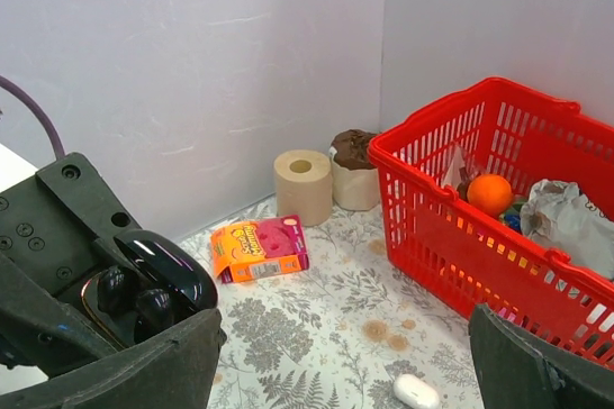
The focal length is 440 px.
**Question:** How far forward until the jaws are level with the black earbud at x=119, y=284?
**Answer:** around 1.9 cm

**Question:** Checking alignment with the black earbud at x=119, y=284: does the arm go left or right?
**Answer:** left

